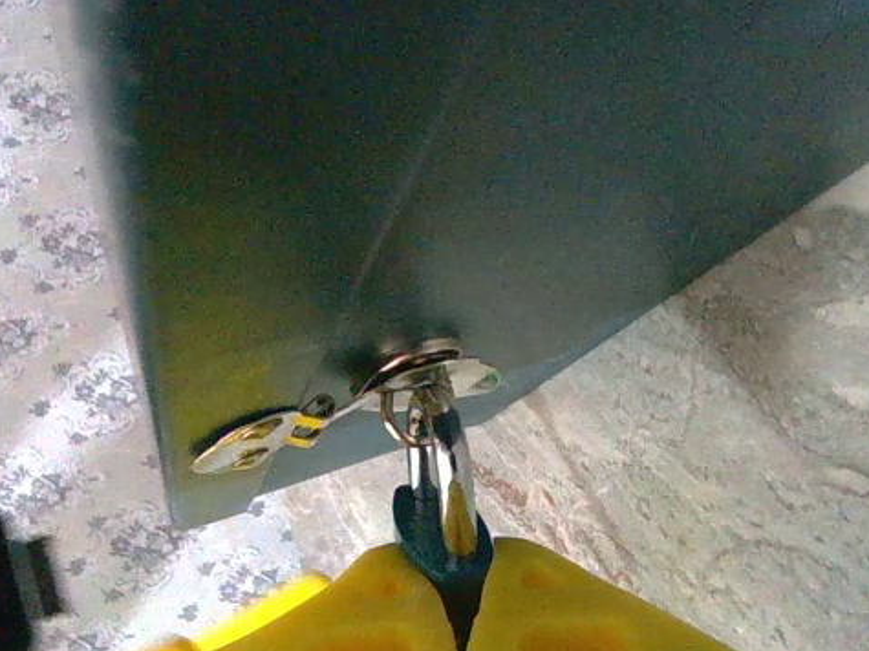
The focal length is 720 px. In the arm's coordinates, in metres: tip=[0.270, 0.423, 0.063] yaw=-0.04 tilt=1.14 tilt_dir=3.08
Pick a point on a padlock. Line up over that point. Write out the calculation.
Padlock: at (427, 536)
Going straight down, the gripper lands at: (713, 498)
Error right in the image ≈ 0.002 m
Error up in the image ≈ 0.012 m (measured in the arm's xy plane; from this camera angle, the point appears below the landing spot)
Image right, in the arm's axes = (cos(yaw), sin(yaw)) = (cos(-0.04), sin(-0.04)) = (0.999, -0.040)
Image up, in the arm's axes = (-sin(yaw), cos(yaw)) = (0.040, 0.999)
Move = error right × image right + error up × image up = 0.002 × (0.999, -0.040) + 0.012 × (0.040, 0.999) = (0.002, 0.012) m
Goal = tip + move = (0.270, 0.423) + (0.002, 0.012) = (0.272, 0.435) m
Distance to move = √(0.002² + 0.012²) = 0.012 m
Lined up to begin with (within 0.02 m)? 0.012 < 0.02, so yes
